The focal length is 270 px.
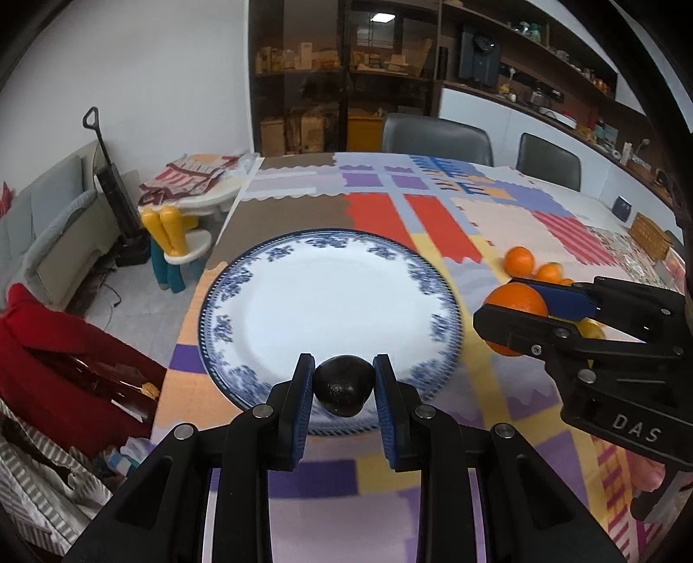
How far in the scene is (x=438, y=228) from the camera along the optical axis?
1.101 ft

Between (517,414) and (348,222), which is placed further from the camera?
(348,222)

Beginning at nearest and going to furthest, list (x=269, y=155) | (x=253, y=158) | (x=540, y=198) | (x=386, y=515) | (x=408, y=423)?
(x=408, y=423) < (x=386, y=515) < (x=540, y=198) < (x=253, y=158) < (x=269, y=155)

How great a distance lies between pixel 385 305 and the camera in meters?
0.229

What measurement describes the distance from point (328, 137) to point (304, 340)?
1.260 meters

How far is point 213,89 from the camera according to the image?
3.344ft

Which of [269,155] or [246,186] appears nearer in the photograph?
[246,186]

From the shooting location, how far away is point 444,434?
0.065 metres

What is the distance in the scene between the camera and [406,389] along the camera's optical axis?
91 millimetres

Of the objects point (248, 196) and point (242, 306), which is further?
point (248, 196)

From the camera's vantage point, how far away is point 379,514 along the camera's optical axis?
4.60 inches

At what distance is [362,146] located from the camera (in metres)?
1.119

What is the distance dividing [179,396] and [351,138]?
4.055ft

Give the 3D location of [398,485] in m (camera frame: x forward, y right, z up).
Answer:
(0.130, 0.033, -0.117)

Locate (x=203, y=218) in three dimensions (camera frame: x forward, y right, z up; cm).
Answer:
(119.2, -71.6, 39.2)

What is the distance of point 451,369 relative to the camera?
0.566 feet

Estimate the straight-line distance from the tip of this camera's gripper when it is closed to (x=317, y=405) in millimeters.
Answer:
46

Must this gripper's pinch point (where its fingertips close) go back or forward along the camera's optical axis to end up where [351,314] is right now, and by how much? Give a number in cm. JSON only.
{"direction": "forward", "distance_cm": 9.1}

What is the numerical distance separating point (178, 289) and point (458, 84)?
5.617 feet

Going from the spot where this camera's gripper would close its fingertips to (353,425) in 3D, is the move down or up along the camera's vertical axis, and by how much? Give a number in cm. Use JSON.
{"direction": "down", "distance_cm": 4.3}

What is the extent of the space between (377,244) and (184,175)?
128.2 cm

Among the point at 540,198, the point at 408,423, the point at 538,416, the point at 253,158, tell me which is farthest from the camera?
the point at 253,158

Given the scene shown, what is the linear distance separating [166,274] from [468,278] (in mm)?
1432

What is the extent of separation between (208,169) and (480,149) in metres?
1.189

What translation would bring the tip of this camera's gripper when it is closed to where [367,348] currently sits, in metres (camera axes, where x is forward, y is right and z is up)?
(0.067, 0.018, -0.006)

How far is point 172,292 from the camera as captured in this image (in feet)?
4.058

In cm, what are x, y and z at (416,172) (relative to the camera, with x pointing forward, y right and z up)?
(49.9, 15.1, 25.4)
